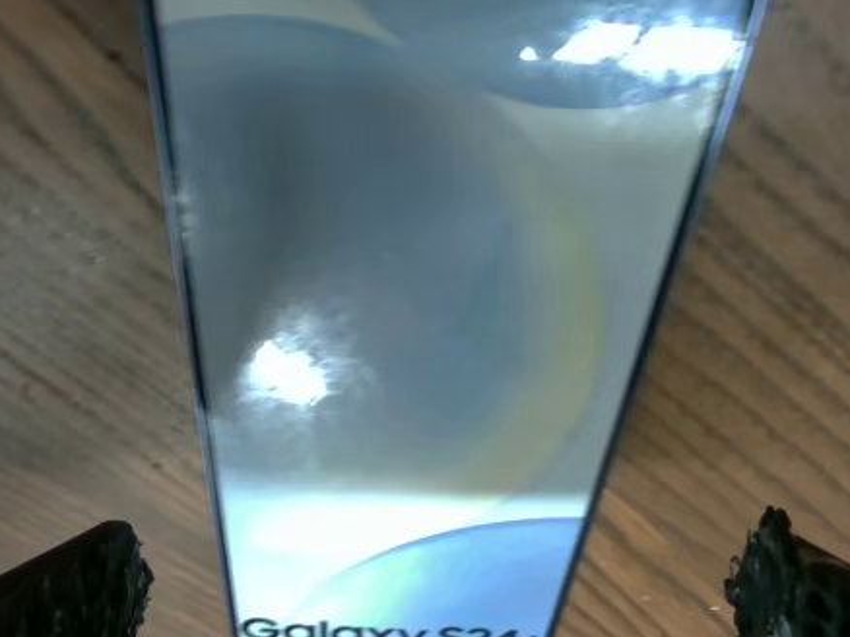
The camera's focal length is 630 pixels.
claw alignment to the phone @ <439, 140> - left: 0.1 cm, up: 5.8 cm
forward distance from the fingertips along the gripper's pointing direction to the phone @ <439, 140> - 1.7 cm
